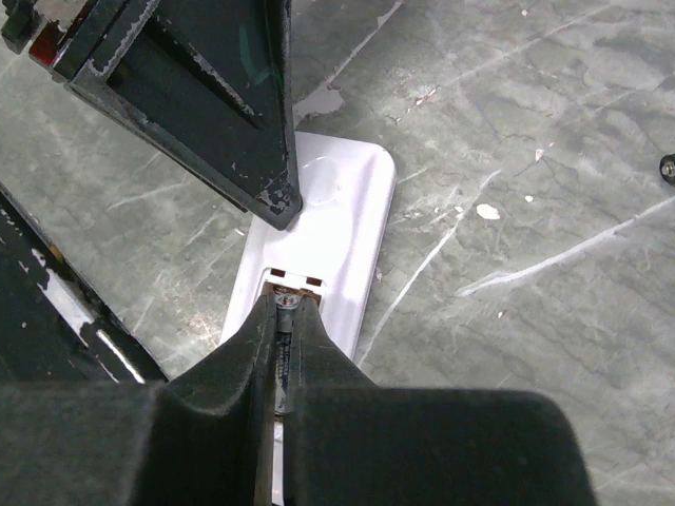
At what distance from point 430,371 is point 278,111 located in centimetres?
10.6

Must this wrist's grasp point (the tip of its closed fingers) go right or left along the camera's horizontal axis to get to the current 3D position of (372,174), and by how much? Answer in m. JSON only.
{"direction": "right", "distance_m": 0.029}

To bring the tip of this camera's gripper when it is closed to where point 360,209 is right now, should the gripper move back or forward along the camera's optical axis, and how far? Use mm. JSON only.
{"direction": "forward", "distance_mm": 19}

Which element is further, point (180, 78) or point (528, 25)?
point (528, 25)

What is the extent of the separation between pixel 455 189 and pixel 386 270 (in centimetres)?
4.1

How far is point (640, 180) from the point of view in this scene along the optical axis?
0.555 feet

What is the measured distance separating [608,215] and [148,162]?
0.19 metres

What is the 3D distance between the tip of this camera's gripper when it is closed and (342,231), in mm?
36

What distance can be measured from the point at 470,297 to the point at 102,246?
0.515ft

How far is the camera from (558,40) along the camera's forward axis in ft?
0.59

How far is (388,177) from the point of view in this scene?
17.1 cm

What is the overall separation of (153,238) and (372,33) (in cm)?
12.8

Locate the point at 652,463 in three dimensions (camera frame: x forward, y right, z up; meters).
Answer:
(0.156, 0.103, -0.069)

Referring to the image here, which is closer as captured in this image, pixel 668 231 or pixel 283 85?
pixel 283 85

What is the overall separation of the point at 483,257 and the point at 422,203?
3.0cm

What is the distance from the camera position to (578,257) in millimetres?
168

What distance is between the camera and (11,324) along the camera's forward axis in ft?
0.65

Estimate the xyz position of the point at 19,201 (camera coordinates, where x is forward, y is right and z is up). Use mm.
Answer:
(208, -153, 25)

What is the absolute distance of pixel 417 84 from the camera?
187mm

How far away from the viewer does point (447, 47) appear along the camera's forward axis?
0.614 feet

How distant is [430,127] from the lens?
0.601 ft

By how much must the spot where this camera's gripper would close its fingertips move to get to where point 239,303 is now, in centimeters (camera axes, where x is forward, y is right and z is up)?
(2.2, -2.1, -0.1)

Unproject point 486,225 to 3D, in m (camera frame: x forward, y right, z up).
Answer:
(0.175, 0.055, 0.010)

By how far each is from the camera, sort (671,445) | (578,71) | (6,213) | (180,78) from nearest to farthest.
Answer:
(180,78)
(671,445)
(578,71)
(6,213)

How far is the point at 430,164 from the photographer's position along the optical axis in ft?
0.59

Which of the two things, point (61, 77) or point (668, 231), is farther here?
point (668, 231)

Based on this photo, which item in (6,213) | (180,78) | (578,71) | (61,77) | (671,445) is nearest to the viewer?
(61,77)
